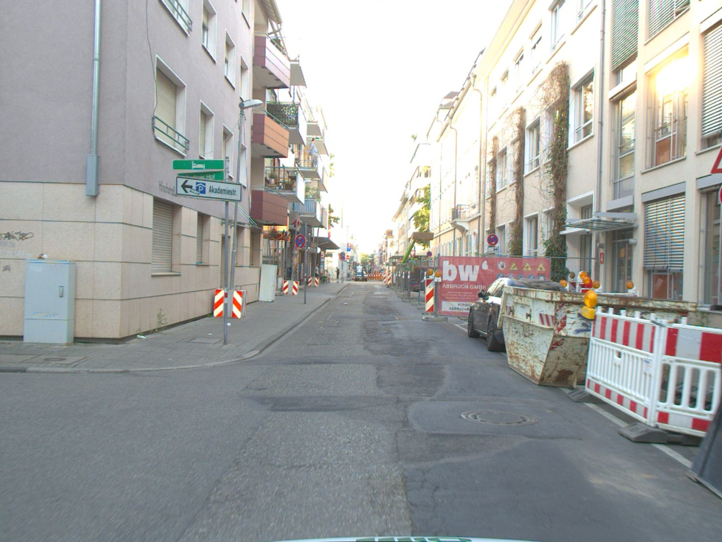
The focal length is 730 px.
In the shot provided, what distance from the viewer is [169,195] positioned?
1632 centimetres

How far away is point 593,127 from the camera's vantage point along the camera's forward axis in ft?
75.2

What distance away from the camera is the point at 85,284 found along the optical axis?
13362 millimetres

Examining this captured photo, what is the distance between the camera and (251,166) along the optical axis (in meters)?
30.9

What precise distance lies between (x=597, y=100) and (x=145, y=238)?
49.2 ft

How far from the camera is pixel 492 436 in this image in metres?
6.59

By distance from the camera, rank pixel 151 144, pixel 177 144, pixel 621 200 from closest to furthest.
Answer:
pixel 151 144 < pixel 177 144 < pixel 621 200

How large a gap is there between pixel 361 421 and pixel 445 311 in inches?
620

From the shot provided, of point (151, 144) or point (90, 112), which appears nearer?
point (90, 112)

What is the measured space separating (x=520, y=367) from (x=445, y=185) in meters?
55.4

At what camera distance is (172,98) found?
17.2 meters

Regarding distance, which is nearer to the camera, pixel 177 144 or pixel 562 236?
pixel 177 144

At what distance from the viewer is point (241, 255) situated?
26593 mm

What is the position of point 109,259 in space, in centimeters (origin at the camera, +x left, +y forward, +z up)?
(459, 1340, 19)

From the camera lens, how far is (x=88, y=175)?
525 inches

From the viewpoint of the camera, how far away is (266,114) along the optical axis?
31079mm

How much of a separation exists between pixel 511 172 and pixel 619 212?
18.1 metres

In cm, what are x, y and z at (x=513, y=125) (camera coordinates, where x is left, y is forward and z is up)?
(-764, 3634, 693)

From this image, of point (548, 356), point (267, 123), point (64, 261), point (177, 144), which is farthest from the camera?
point (267, 123)

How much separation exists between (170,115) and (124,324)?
18.9 feet

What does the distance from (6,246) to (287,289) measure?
26.9 meters

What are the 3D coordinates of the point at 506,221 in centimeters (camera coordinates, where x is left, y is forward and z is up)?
(-752, 3747, 244)

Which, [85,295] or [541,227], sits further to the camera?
[541,227]
